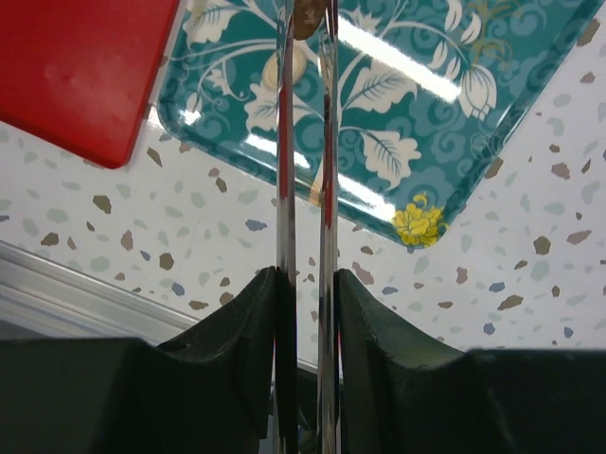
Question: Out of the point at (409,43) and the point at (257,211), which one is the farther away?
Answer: The point at (257,211).

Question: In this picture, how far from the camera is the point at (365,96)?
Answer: 300 millimetres.

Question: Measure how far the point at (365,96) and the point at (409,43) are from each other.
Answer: 50 millimetres.

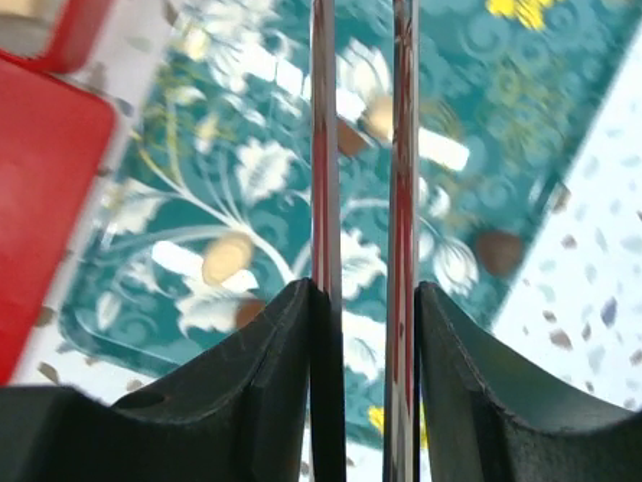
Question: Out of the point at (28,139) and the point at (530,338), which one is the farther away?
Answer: The point at (530,338).

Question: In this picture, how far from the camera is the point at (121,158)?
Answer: 350 millimetres.

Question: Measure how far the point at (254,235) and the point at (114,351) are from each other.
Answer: 114 millimetres.

